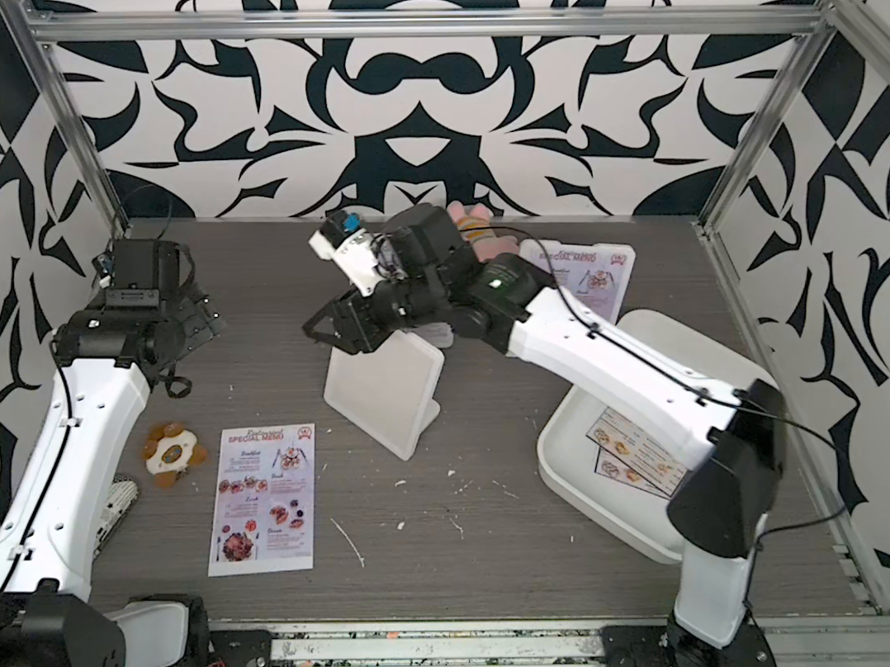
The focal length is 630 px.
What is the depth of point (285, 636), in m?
0.784
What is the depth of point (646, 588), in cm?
81.5
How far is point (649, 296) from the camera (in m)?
1.119
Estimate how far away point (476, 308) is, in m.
0.556
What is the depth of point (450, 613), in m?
0.793
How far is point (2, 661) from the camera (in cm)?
42.3
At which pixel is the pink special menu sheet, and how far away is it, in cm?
(262, 520), 86.8 cm
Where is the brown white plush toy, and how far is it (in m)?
(171, 449), 0.898 m
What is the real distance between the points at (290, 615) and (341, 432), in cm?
25.7
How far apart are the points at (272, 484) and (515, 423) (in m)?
0.374
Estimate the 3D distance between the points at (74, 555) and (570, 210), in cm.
106.0
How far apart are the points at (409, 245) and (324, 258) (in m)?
0.122
